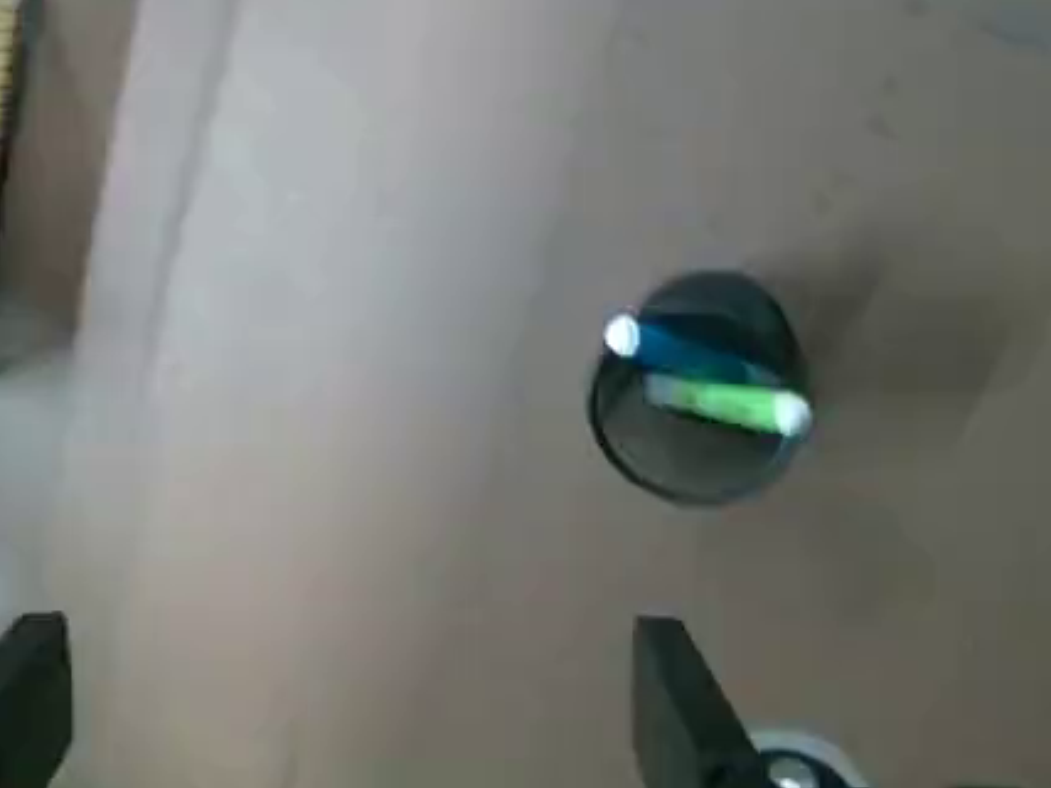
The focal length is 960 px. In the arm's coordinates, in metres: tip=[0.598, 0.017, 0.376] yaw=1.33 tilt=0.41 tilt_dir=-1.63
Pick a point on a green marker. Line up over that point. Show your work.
Green marker: pixel (727, 405)
Where the gripper would land: (677, 269)
Gap right in the picture ≈ 0.034 m
Gap up in the picture ≈ -0.043 m
Picture right, in the arm's axes = (cos(yaw), sin(yaw)) = (cos(1.33), sin(1.33)) = (0.238, 0.971)
Picture up, in the arm's axes = (-sin(yaw), cos(yaw)) = (-0.971, 0.238)
Move = gap right × picture right + gap up × picture up = 0.034 × (0.238, 0.971) + (-0.043) × (-0.971, 0.238) = (0.050, 0.023) m
Target = tip + move = (0.598, 0.017) + (0.050, 0.023) = (0.648, 0.040) m
Length of the move = √(0.050² + 0.023²) = 0.055 m
Lined up already (within 0.02 m)? 0.055 ≥ 0.02, so no
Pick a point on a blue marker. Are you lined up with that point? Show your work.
Blue marker: pixel (690, 350)
Where the gripper would land: (677, 269)
Gap right in the picture ≈ 0.019 m
Gap up in the picture ≈ -0.019 m
Picture right, in the arm's axes = (cos(yaw), sin(yaw)) = (cos(1.33), sin(1.33)) = (0.238, 0.971)
Picture up, in the arm's axes = (-sin(yaw), cos(yaw)) = (-0.971, 0.238)
Move = gap right × picture right + gap up × picture up = 0.019 × (0.238, 0.971) + (-0.019) × (-0.971, 0.238) = (0.023, 0.014) m
Target = tip + move = (0.598, 0.017) + (0.023, 0.014) = (0.621, 0.031) m
Length of the move = √(0.023² + 0.014²) = 0.027 m
Lined up (within 0.02 m)? 0.027 ≥ 0.02, so no
